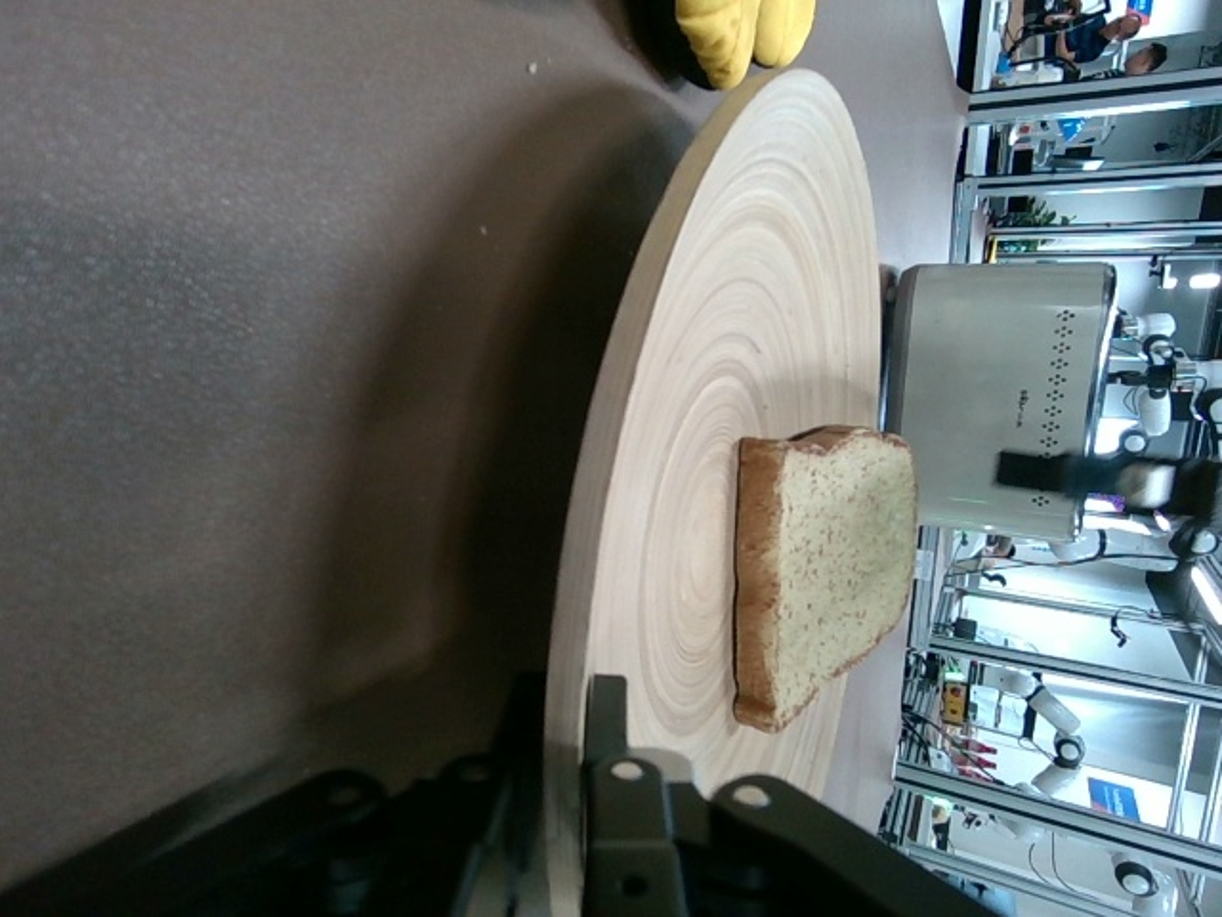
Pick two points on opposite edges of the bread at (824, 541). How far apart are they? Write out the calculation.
Actual size ≈ 10.7 cm
Endpoints: (822, 684), (827, 426)
Apparent size = √((827 − 822)² + (684 − 426)²) = 258 px
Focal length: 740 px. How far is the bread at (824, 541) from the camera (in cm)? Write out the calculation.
Depth = focal length × actual size / apparent size = 740 × 10.7 / 258 = 30.7 cm
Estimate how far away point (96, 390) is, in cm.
9.3
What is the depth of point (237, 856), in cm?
9.7
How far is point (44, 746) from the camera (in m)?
0.092
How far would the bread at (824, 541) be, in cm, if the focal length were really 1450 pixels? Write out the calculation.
Depth = focal length × actual size / apparent size = 1450 × 10.7 / 258 = 60.1 cm
